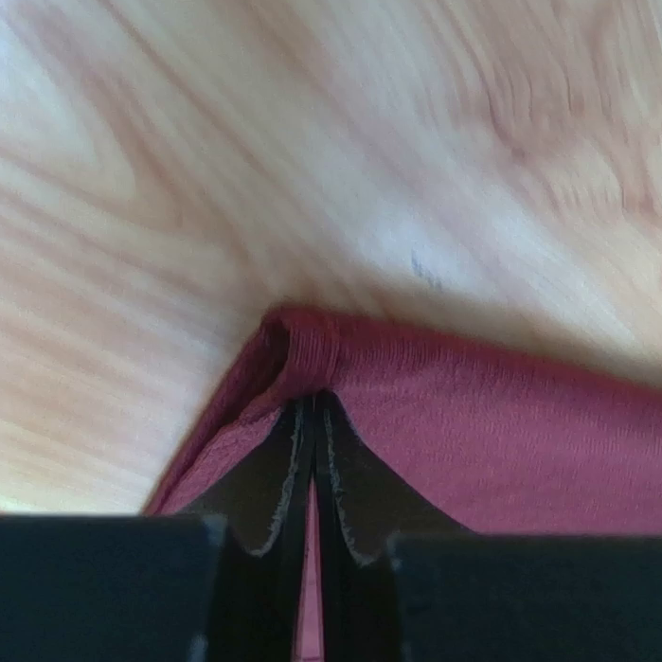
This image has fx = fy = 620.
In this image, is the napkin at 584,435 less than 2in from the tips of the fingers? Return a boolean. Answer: False
